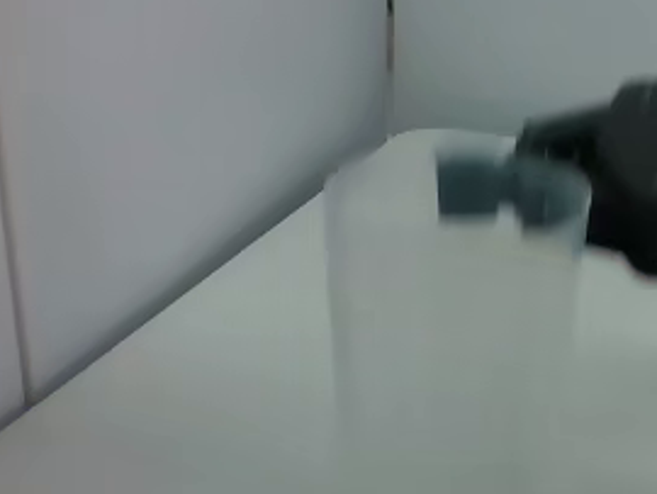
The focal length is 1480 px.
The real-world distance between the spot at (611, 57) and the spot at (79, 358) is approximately 38.1 cm.
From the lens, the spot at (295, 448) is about 55.2 cm away.
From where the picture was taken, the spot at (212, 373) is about 60.8 cm away.
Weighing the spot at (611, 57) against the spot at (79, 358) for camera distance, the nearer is the spot at (79, 358).
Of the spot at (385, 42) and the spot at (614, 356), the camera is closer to the spot at (614, 356).
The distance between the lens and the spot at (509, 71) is 87.9 cm.
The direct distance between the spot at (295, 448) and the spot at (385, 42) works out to 39.9 cm.
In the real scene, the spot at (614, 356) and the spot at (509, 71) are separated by 30.3 cm, point to point.
